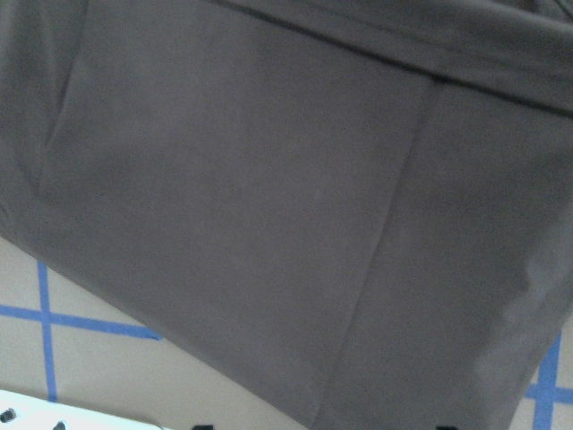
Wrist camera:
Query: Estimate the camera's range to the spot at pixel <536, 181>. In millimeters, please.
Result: 243 millimeters
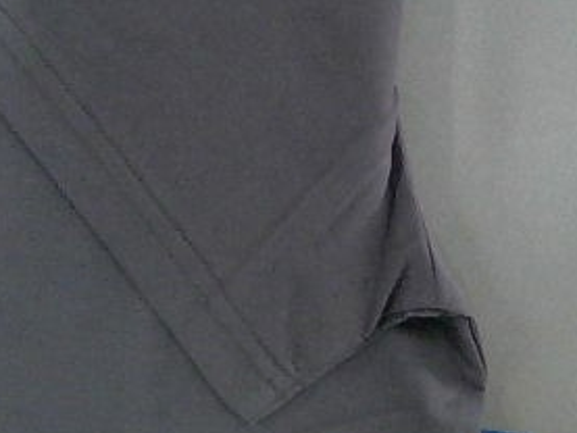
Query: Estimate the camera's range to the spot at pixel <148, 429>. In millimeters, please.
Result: 314 millimeters
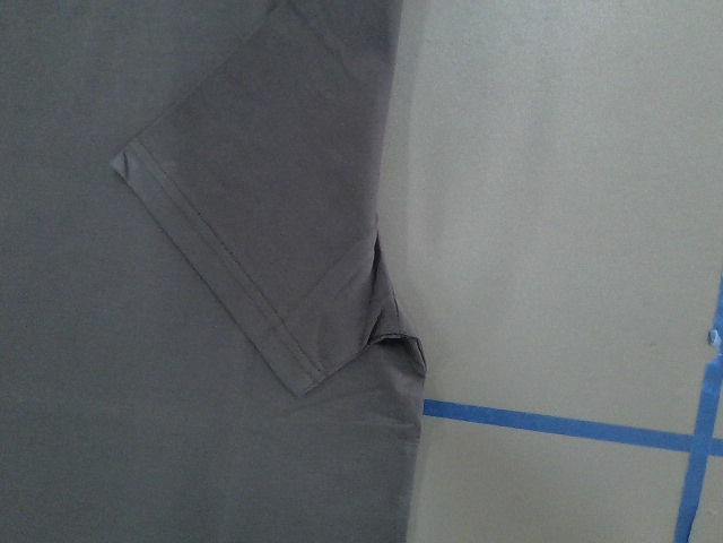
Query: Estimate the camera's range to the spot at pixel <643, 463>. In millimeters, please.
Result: 290 millimeters
